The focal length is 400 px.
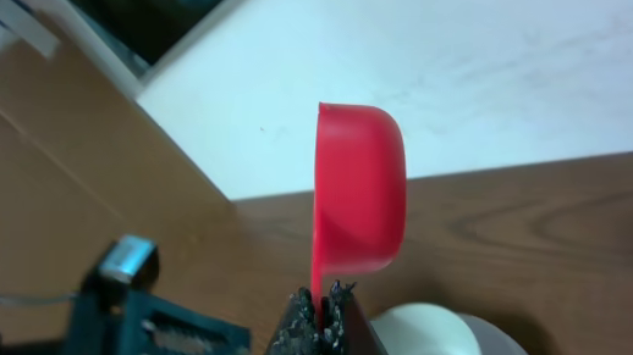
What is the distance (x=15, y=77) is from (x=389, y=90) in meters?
0.753

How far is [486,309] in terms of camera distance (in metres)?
0.385

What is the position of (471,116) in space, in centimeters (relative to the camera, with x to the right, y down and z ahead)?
(19.3, -7.6, 49.9)

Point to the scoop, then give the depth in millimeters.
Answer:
[359,189], 91 millimeters

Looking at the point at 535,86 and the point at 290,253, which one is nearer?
the point at 535,86

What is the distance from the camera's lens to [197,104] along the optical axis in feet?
2.657

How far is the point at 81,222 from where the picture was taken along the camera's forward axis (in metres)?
0.834

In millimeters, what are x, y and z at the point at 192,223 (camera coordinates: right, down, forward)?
(-314, 118, 997)

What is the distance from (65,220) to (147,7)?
47.0 centimetres

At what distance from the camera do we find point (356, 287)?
0.519m

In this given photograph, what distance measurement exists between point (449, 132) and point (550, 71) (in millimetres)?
144

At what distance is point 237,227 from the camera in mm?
896

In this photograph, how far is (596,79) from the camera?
0.397 m

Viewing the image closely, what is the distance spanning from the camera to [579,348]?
0.311 metres

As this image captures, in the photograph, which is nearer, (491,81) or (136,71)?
(491,81)

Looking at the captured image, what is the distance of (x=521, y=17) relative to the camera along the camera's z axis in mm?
394

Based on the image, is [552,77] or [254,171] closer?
[552,77]

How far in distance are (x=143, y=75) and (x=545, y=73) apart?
84.2cm
